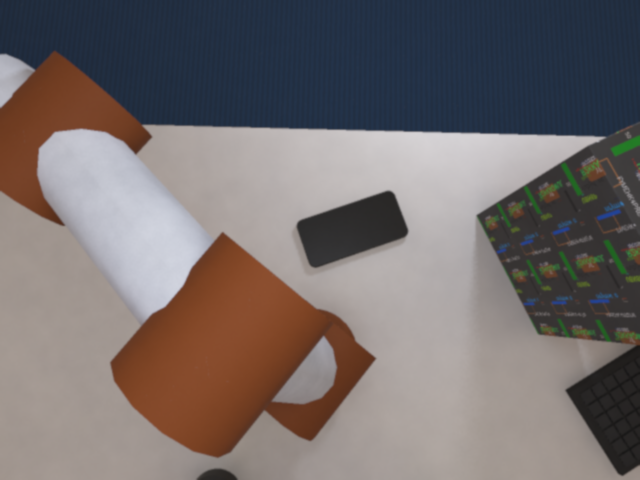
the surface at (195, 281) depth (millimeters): 270
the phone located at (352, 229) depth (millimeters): 688
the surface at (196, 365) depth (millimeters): 251
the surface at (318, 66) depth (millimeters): 1493
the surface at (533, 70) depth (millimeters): 1489
